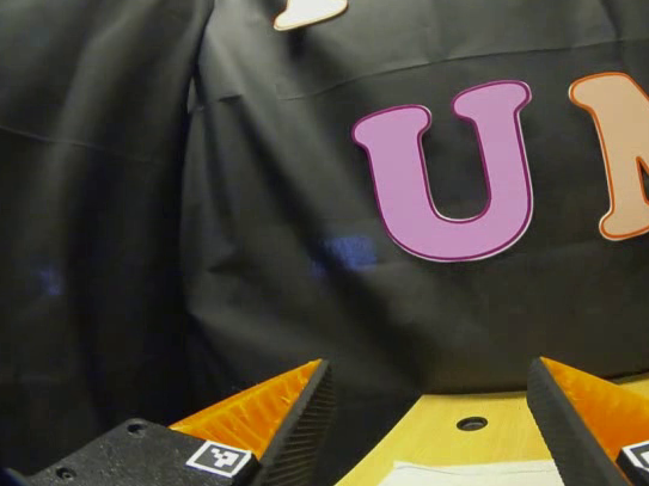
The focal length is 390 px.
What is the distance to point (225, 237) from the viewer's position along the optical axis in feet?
2.461

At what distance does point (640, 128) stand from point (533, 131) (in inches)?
6.95

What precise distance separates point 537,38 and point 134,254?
84.0 cm

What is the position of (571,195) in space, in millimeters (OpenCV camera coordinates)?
(363, -75, 476)

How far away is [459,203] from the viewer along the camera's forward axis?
569 mm

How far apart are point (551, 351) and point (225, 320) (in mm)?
623

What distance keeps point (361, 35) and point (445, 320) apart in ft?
1.970

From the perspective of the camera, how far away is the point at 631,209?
0.432 metres

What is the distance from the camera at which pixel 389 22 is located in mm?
576

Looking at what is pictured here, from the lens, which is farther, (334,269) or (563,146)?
(334,269)

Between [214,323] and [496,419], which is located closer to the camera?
[496,419]

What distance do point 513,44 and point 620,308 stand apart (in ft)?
1.749

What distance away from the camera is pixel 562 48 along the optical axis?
450mm

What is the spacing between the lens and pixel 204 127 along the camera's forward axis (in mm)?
744

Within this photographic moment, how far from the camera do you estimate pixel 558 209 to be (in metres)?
0.490

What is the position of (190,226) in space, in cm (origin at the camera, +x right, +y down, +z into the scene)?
(-28.4, -3.2, 77.2)

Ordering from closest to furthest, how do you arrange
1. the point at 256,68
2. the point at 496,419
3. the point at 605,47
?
the point at 605,47, the point at 496,419, the point at 256,68

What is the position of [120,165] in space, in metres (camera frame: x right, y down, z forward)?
(-0.397, -0.145, 0.639)

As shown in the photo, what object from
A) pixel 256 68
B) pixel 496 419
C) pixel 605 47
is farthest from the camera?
pixel 256 68

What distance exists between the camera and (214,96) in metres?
0.730

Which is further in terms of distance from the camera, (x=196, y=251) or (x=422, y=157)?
(x=196, y=251)

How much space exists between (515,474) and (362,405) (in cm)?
37.9

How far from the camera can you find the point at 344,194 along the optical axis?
2.151 ft
